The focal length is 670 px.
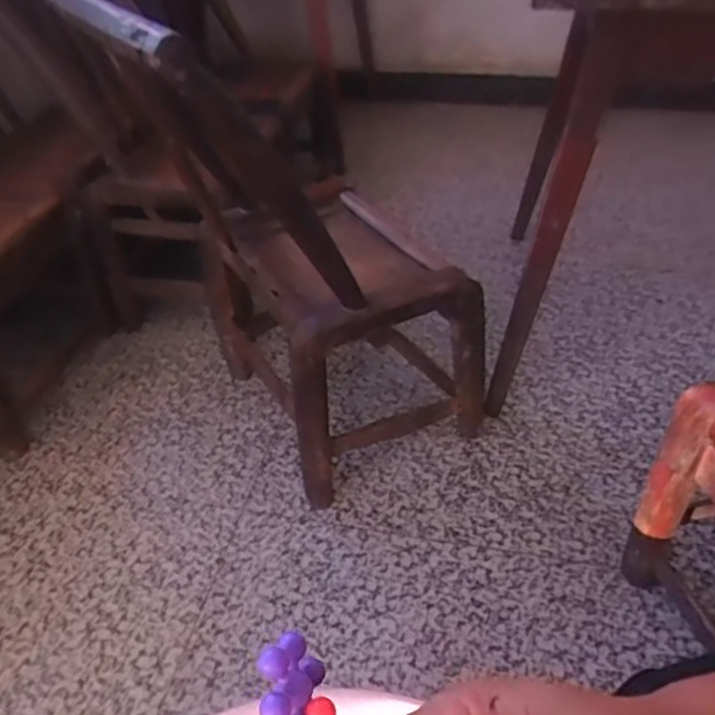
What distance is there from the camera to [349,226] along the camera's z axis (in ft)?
3.419

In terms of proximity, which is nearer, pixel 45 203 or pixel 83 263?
pixel 45 203

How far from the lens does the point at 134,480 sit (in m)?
1.016

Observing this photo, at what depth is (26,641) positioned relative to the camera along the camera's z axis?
802 mm

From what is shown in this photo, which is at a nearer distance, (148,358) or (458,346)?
(458,346)

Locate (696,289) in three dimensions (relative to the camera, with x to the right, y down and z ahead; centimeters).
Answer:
(68.8, -13.8, 139.3)

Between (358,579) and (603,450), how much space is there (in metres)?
0.440

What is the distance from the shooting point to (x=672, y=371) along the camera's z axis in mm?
1191

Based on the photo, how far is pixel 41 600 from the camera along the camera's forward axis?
846 millimetres

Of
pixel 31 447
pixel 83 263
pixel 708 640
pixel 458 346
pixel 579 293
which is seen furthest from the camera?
pixel 579 293

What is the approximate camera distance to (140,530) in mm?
938

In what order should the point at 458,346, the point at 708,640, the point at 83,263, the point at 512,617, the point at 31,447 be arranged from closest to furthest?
the point at 708,640
the point at 512,617
the point at 458,346
the point at 31,447
the point at 83,263

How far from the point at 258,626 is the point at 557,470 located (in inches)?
19.37

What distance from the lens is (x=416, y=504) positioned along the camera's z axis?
3.174 feet

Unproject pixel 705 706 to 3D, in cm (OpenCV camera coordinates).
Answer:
(12.1, 12.2, 23.5)

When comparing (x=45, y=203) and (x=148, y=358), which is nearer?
(x=45, y=203)

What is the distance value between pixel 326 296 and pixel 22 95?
3.332ft

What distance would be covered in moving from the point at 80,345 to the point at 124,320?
0.097 m

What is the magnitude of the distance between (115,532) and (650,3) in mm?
923

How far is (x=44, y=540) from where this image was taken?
0.925 m

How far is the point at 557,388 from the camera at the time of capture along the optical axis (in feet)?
3.816

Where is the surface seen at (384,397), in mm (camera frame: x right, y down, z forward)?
(46, 70, 1159)

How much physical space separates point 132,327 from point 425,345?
0.568 meters
